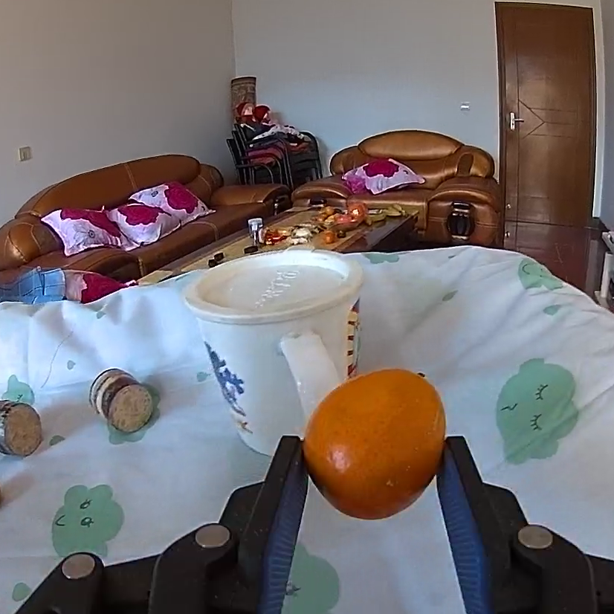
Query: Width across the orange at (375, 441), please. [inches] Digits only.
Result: 1.4
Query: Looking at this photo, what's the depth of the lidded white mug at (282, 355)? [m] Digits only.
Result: 0.214
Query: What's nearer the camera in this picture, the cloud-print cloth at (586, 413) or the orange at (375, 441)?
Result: orange
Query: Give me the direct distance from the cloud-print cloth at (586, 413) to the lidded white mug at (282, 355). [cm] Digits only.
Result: 14.9
